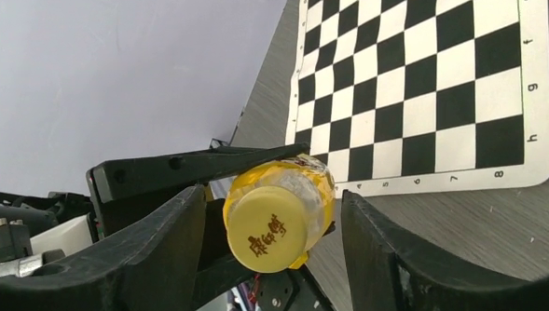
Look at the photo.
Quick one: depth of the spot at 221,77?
That's 74.9 cm.
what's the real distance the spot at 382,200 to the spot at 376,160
Roughly 4.2 cm.
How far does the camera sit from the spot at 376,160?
It's 40.1 cm away.
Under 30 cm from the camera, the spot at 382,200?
No
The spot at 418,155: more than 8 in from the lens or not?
Yes
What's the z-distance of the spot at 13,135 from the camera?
66.3 cm from the camera.
